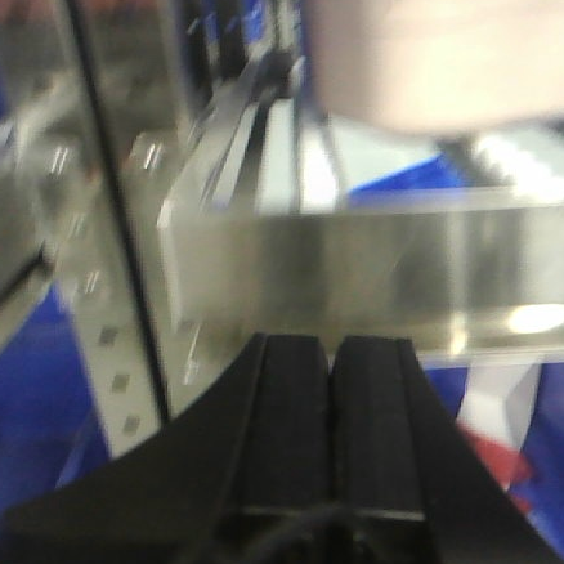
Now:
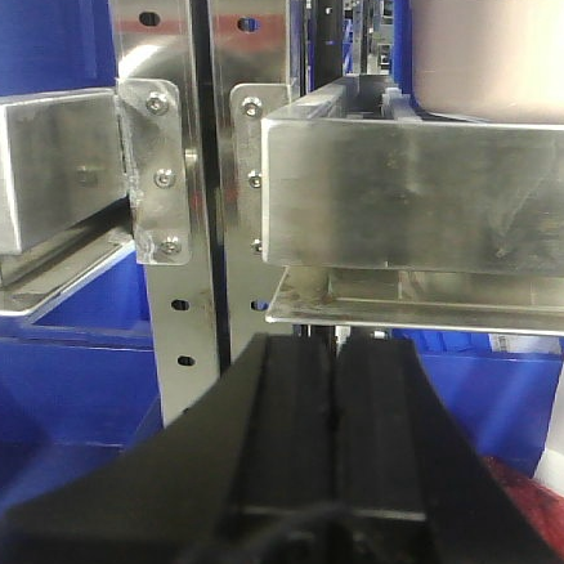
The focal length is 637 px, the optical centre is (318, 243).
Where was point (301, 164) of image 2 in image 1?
[198, 244]
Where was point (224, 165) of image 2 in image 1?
[133, 210]
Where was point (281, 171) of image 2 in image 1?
[180, 252]
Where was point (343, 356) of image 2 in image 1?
on the gripper
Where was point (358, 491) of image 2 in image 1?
on the gripper
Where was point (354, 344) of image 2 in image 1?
on the gripper
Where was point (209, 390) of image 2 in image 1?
on the gripper
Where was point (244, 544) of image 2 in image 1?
on the gripper
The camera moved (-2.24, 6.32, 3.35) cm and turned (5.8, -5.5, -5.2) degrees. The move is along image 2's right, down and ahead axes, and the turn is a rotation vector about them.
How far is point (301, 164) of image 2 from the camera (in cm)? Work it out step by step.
Match in image 1: (198, 244)
Lens distortion: small
With the camera's turn undone = (198, 244) rotated by (-5.8, 5.5, 5.2) degrees = (257, 300)
Parallax in y = 300 - 164 = 136 px
Pixels from centre = 300 - 243 = 57 px
Depth = (focal length * move down - pixels from centre * move ahead) / parallax = (637 * 6.32 - 57 * 3.35) / 136 = (4025.84 - 190.95) / 136 = 3834.89 / 136 = 28.2 cm
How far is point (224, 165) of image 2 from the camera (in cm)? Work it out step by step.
Match in image 1: (133, 210)
Lens distortion: small
With the camera's turn undone = (133, 210) rotated by (-5.8, 5.5, 5.2) degrees = (199, 261)
Parallax in y = 261 - 165 = 96 px
Pixels from centre = 261 - 243 = 18 px
Depth = (focal length * move down - pixels from centre * move ahead) / parallax = (637 * 6.32 - 18 * 3.35) / 96 = (4025.84 - 60.3) / 96 = 3965.54 / 96 = 41.3 cm
